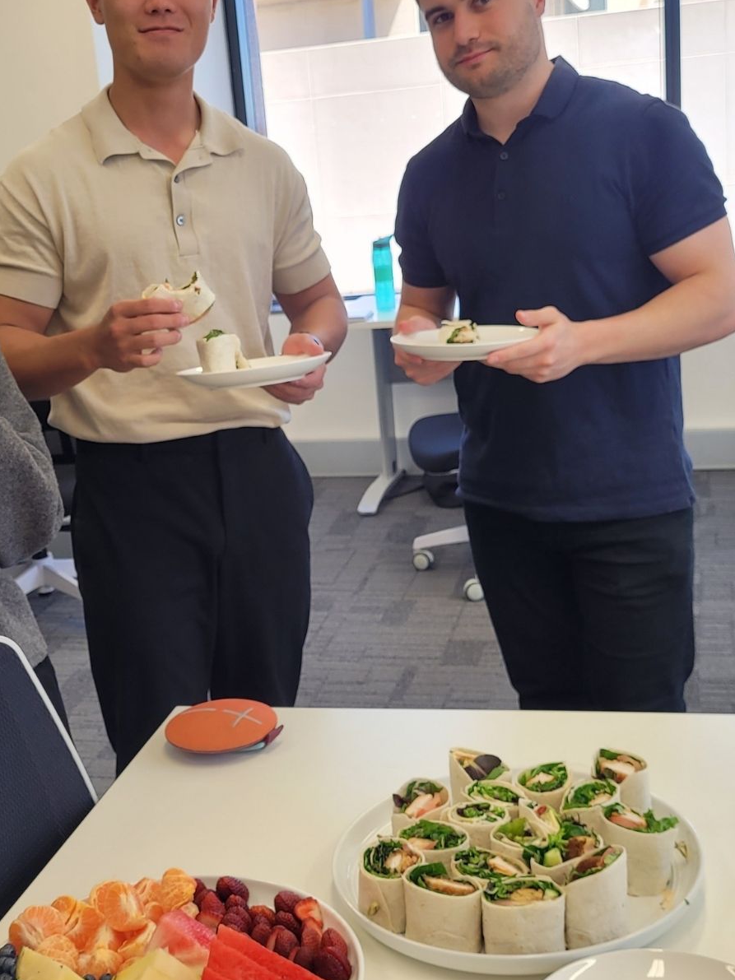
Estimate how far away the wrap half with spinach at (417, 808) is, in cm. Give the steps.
Opposite edges: (391, 823), (449, 791)
Physical size: about 6.3 cm
Apparent size = sqrt((449 - 391)^2 + (823 - 791)^2) = 66 px
Focal length: about 1270 px
Distance from the camera = focal length * physical size / apparent size = 1270 * 6.3 / 66 = 121.2 cm
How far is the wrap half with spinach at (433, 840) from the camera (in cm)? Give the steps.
Opposite edges: (399, 837), (468, 837)
Physical size: about 6.0 cm
Apparent size = 468 - 399 = 69 px
Distance from the camera = focal length * physical size / apparent size = 1270 * 6.0 / 69 = 110.4 cm
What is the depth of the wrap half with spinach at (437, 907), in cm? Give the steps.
Opposite edges: (442, 862), (442, 948)
Physical size: about 7.0 cm
Apparent size = 948 - 862 = 86 px
Distance from the camera = focal length * physical size / apparent size = 1270 * 7.0 / 86 = 103.4 cm
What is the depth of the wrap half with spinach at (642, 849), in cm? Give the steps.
Opposite edges: (634, 809), (634, 896)
Physical size: about 7.5 cm
Apparent size = 896 - 809 = 87 px
Distance from the camera = focal length * physical size / apparent size = 1270 * 7.5 / 87 = 109.5 cm
